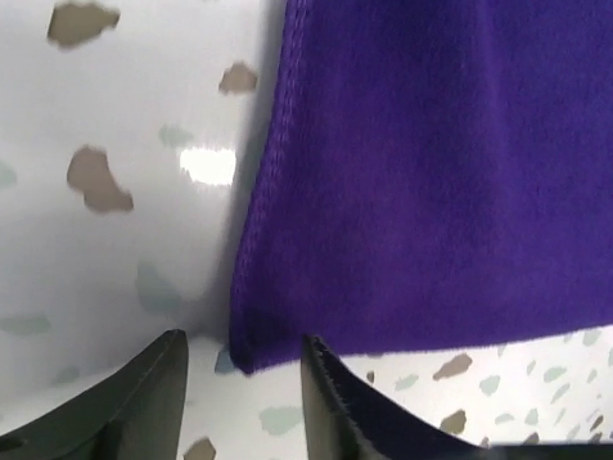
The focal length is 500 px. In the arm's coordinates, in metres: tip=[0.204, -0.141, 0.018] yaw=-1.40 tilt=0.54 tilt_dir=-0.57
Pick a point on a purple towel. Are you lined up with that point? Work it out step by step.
Purple towel: pixel (464, 180)
Spot straight below the gripper: (233, 329)
Gap right in the picture ≈ 0.078 m
Gap up in the picture ≈ 0.040 m
Picture right, in the arm's axes = (cos(yaw), sin(yaw)) = (cos(-1.40), sin(-1.40)) = (0.170, -0.985)
Picture up, in the arm's axes = (-sin(yaw), cos(yaw)) = (0.985, 0.170)
Move = gap right × picture right + gap up × picture up = 0.078 × (0.170, -0.985) + 0.040 × (0.985, 0.170) = (0.053, -0.070) m
Target = tip + move = (0.204, -0.141) + (0.053, -0.070) = (0.257, -0.211) m
Length of the move = √(0.053² + (-0.070)²) = 0.088 m
Lined up (within 0.02 m)? 0.088 ≥ 0.02, so no
